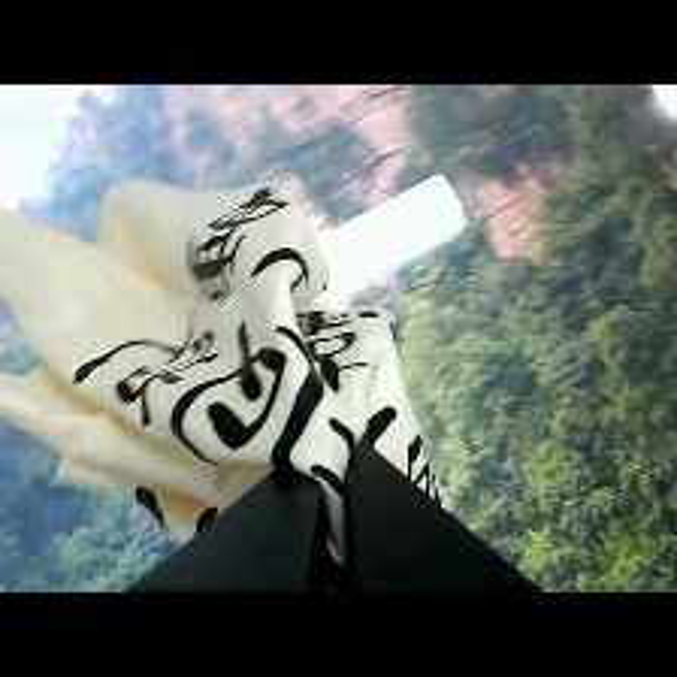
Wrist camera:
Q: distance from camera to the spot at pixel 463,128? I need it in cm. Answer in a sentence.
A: In this image, the depth of the spot at pixel 463,128 is roughly 58 centimetres.
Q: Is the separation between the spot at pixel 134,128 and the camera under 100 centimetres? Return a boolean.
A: True
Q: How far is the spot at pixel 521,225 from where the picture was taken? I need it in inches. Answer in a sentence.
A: The spot at pixel 521,225 lies at roughly 22 inches from the camera.
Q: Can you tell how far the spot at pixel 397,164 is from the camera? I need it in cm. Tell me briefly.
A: The spot at pixel 397,164 sits 57 centimetres from the camera.
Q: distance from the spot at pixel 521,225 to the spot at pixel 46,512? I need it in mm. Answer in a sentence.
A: From the spot at pixel 521,225 to the spot at pixel 46,512 it is 405 millimetres.
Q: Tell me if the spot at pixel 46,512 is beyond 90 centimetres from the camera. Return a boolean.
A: False
